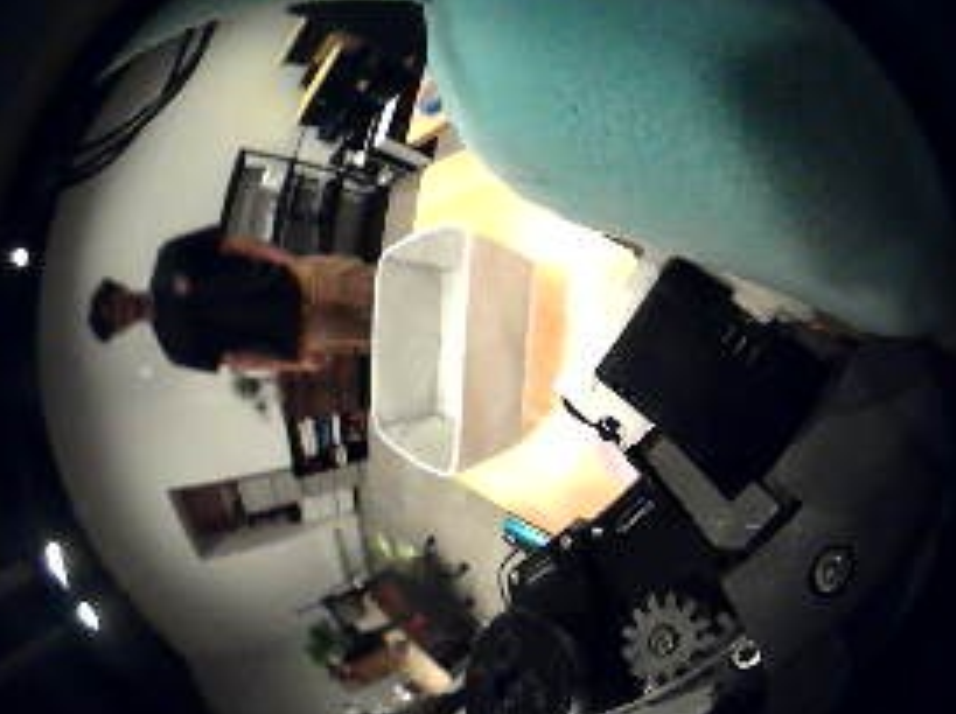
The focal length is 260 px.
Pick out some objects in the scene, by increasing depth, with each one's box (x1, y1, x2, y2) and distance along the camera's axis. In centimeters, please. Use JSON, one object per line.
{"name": "white plastic bin", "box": [371, 228, 532, 476], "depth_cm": 54.8}
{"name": "black shelf", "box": [221, 147, 389, 476], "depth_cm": 186.0}

